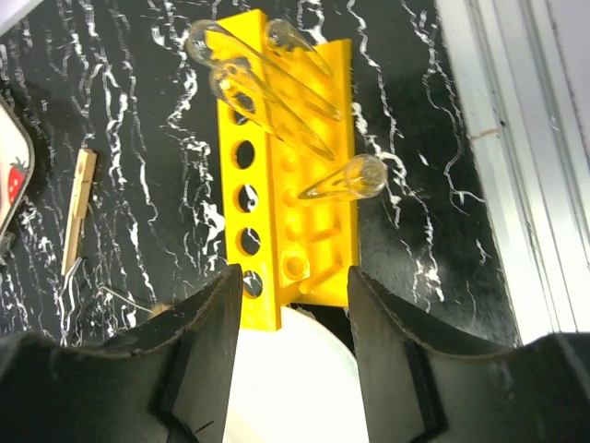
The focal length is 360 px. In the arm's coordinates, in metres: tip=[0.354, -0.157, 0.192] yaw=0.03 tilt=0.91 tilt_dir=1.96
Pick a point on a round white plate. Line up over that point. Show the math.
Round white plate: pixel (296, 388)
Going straight down, the gripper lands at: (382, 239)
Offset right in the picture ≈ -0.081 m
Offset up in the picture ≈ -0.145 m
Picture right, in the arm's axes = (cos(yaw), sin(yaw)) = (cos(0.03), sin(0.03)) = (1.000, 0.030)
Picture up, in the arm's axes = (-sin(yaw), cos(yaw)) = (-0.030, 1.000)
Move = offset right × picture right + offset up × picture up = -0.081 × (1.000, 0.030) + (-0.145) × (-0.030, 1.000) = (-0.077, -0.147) m
New position = tip + move = (0.354, -0.157) + (-0.077, -0.147) = (0.277, -0.304) m
Distance to move = √((-0.077)² + (-0.147)²) = 0.166 m
Lined up already (within 0.02 m)? 0.166 ≥ 0.02, so no
